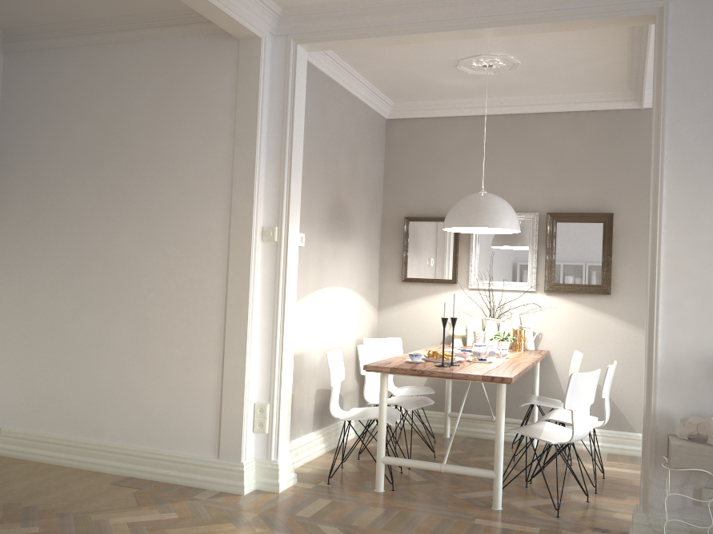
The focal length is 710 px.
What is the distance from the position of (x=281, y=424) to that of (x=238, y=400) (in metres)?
0.29

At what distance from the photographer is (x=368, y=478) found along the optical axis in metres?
4.44

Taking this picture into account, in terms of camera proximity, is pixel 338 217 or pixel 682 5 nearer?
pixel 682 5

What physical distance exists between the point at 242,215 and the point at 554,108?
2.92 m

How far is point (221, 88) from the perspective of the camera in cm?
419

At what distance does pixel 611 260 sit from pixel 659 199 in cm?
211

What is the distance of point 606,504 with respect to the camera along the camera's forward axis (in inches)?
162

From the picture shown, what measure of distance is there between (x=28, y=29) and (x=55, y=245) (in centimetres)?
141

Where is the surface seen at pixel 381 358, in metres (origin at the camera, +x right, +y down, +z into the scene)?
(0.18, 0.68, 5.23)

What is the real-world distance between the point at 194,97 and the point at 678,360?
9.94ft

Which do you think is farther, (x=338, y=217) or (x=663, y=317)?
(x=338, y=217)

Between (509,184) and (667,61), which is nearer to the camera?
(667,61)

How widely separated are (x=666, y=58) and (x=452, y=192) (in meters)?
2.66

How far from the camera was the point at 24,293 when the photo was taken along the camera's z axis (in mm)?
4663

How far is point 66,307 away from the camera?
14.9 ft

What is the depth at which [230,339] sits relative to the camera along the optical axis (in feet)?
13.4

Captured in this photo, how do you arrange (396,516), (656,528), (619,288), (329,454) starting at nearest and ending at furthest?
(656,528), (396,516), (329,454), (619,288)

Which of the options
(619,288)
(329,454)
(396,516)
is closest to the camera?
(396,516)

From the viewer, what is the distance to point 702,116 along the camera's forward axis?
11.1 ft

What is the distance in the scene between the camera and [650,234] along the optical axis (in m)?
3.46

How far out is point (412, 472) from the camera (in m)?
4.62

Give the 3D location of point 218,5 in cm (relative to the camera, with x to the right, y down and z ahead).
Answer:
(-71, -136, 367)

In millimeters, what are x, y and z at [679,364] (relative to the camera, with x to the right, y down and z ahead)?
(1545, 469, 3384)
